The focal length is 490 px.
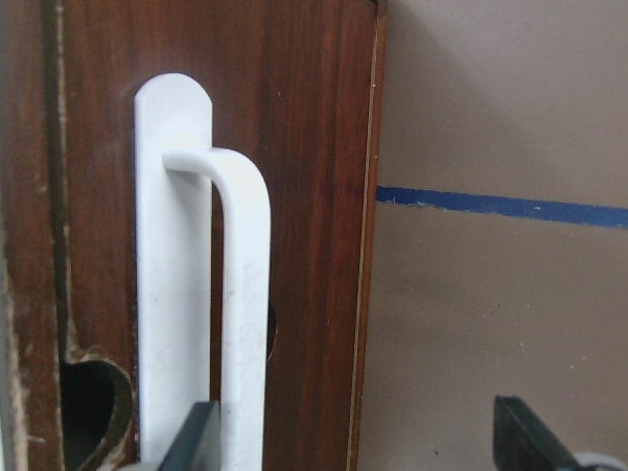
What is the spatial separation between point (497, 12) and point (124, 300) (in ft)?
0.726

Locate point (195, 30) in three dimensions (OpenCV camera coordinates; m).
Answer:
(-0.038, -0.066, 0.156)

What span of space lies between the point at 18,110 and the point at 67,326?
0.057 metres

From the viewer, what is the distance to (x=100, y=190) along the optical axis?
0.135 meters

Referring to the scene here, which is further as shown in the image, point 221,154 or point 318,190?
point 318,190

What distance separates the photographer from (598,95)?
0.732 feet

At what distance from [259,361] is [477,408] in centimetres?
17.3

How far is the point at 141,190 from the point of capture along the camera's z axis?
142 millimetres

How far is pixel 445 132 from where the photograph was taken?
264 mm

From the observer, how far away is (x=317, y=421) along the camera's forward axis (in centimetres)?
26.9

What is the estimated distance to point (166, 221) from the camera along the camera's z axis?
0.149 metres

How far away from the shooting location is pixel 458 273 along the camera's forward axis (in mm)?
269

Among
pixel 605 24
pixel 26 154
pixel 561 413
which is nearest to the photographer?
pixel 26 154

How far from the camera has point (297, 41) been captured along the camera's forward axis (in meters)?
0.205

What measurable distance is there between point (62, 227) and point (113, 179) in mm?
19

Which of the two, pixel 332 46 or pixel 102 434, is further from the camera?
pixel 332 46

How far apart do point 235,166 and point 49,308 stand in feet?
0.204

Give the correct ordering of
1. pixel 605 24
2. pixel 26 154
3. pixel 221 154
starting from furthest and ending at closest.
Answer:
pixel 605 24
pixel 221 154
pixel 26 154

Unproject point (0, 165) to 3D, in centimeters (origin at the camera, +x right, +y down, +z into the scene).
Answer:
(-7.4, -1.6, 11.4)

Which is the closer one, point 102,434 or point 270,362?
point 102,434

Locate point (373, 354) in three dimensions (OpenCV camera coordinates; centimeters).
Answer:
(3.7, 7.5, 30.5)

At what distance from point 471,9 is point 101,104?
0.199 meters

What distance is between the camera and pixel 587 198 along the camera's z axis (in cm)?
23.0
